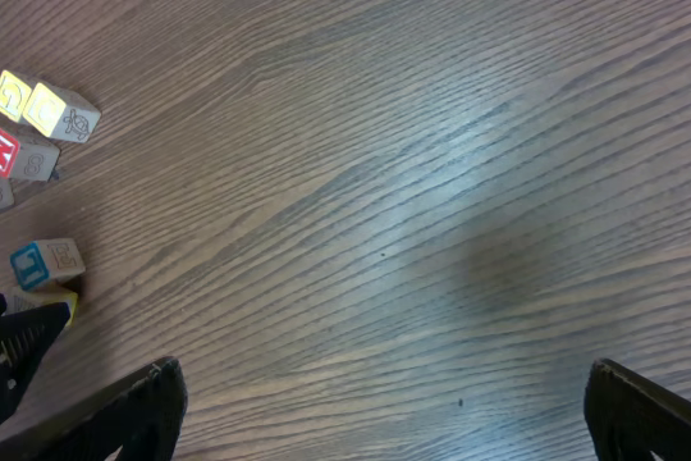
Input: In this gripper-camera shot, is the pale block near (x=21, y=155) positioned more than 0.51 meters from the fingertips, measured point to point?
1: Yes
2: No
Output: 2
Input: Down or up in the picture: which way must the cream hammer-marked cube near (x=15, y=85) go to end up at the pale block near (x=21, y=155)?
1: up
2: down
Output: 2
Input: Which lateral side of the fingertips, as seen in the photo, is the cream hammer-marked cube near (x=15, y=85) on?
1: left
2: right
Output: 1
